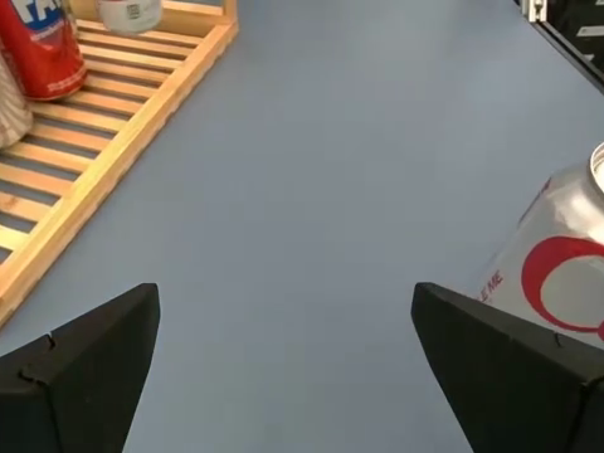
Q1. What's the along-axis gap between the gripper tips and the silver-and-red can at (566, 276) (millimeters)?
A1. 36

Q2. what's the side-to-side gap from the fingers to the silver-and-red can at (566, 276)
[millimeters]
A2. right by 106

